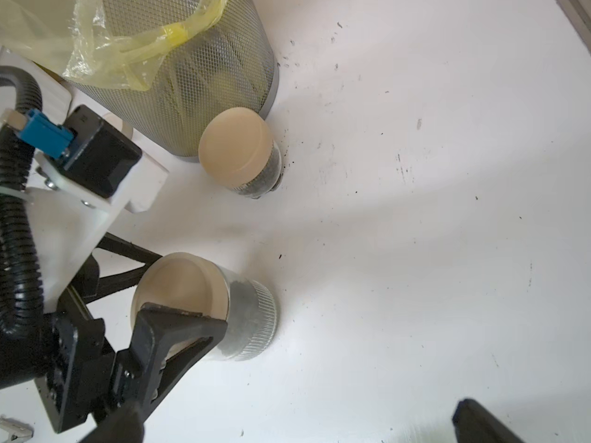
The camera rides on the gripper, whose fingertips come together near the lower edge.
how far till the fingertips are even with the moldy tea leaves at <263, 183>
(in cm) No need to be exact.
29
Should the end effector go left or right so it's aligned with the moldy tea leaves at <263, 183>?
left
